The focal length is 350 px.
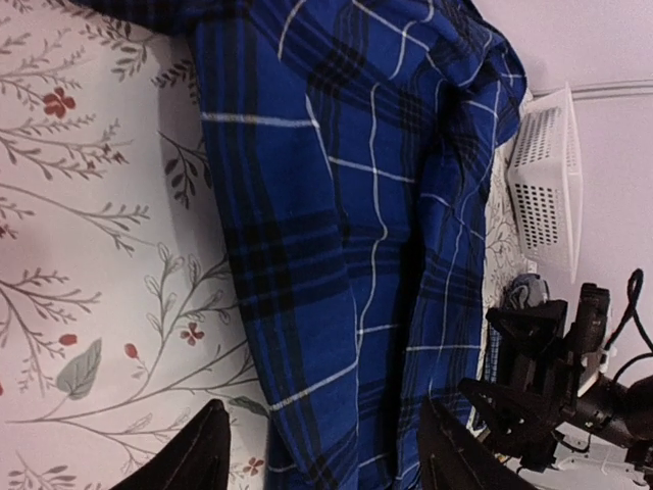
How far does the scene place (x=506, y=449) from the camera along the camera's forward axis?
53.2cm

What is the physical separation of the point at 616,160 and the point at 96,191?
0.922m

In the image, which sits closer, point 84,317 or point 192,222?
point 84,317

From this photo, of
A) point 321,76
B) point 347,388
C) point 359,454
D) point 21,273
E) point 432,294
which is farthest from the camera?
point 432,294

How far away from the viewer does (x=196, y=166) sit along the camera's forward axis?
162 mm

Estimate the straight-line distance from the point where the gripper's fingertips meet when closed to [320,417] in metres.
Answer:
0.077

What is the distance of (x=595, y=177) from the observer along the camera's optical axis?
2.077ft

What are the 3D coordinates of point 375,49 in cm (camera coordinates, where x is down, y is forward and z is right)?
(-13.3, 21.6, 3.7)

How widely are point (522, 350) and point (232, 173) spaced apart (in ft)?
1.148

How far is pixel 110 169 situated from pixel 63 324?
0.071m

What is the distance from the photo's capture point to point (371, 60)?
0.713 ft

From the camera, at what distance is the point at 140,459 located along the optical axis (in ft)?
0.455

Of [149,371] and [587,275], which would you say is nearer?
[149,371]

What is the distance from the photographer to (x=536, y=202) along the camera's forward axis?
0.462 m

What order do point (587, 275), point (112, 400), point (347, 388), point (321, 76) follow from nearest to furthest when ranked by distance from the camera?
point (112, 400), point (347, 388), point (321, 76), point (587, 275)

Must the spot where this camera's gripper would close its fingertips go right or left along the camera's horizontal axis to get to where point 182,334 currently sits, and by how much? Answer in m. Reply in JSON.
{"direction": "left", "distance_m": 0.070}

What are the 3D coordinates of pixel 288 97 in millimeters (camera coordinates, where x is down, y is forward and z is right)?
(-63, 145, -15)

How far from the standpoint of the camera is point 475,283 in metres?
0.368

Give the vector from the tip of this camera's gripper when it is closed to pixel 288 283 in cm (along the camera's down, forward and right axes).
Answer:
(-3.4, 5.0, -1.5)

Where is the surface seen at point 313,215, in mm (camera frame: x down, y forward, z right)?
(-11, 150, -4)

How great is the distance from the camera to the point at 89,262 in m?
0.127

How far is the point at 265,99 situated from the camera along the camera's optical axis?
5.40 inches

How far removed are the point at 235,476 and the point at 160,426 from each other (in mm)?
66

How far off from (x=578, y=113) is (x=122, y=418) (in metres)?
0.978

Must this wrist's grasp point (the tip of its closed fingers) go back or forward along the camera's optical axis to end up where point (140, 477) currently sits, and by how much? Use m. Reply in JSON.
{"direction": "back", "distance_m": 0.041}

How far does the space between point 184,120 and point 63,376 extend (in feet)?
0.438

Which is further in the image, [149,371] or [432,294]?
[432,294]
